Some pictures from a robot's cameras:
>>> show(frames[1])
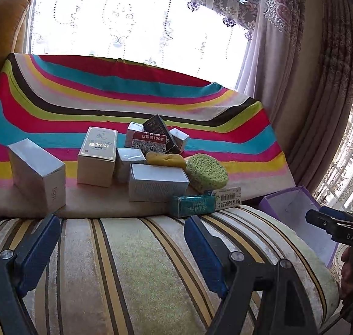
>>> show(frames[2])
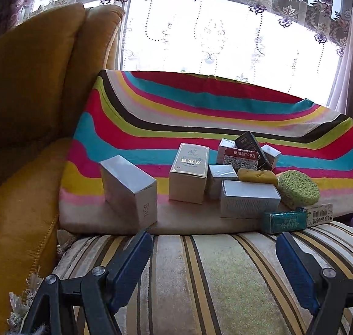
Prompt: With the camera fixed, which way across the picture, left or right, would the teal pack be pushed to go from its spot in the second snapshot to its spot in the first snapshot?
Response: left

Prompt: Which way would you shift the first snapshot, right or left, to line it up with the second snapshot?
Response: right

